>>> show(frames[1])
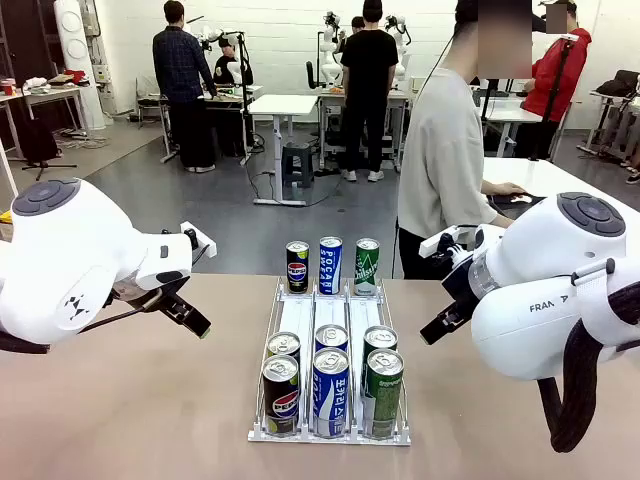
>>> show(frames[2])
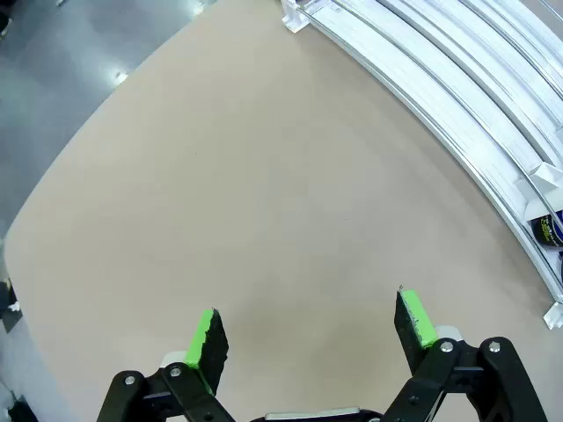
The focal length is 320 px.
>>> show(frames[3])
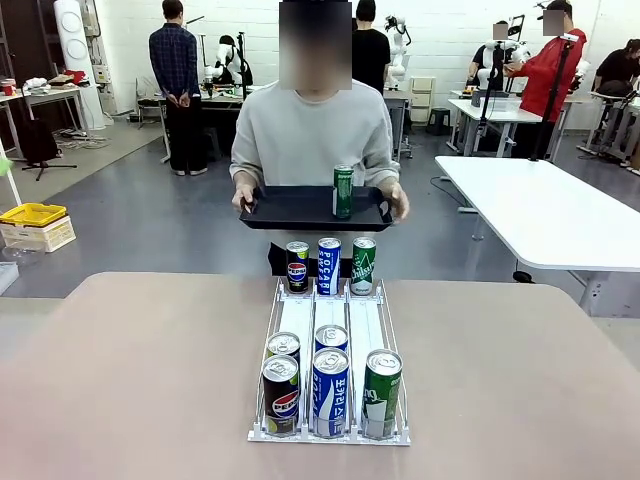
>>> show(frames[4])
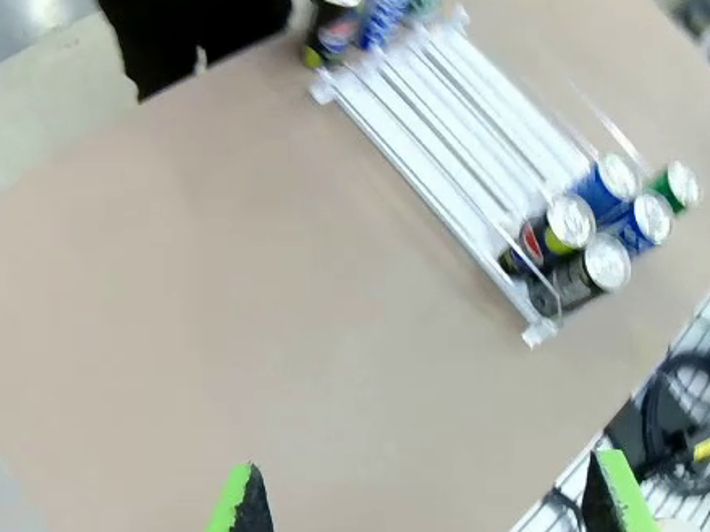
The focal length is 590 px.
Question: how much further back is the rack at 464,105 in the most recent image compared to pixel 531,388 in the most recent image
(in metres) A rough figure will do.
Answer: About 0.11 m.

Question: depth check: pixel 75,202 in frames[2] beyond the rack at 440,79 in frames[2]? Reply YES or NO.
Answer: YES.

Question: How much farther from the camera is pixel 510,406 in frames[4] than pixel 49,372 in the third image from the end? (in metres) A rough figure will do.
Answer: 0.28 m.

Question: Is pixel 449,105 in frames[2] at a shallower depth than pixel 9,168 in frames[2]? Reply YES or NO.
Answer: YES.

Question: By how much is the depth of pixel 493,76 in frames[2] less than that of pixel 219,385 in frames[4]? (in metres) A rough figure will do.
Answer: 0.30 m.

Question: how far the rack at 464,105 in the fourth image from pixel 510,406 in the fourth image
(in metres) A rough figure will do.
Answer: About 0.36 m.

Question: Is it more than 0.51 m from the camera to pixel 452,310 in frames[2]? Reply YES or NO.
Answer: NO.

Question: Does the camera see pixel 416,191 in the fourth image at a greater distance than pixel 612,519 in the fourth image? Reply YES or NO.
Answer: YES.

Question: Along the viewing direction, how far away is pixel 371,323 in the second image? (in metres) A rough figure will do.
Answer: About 0.23 m.

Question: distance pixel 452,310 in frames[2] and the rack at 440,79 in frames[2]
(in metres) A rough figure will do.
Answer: About 0.19 m.

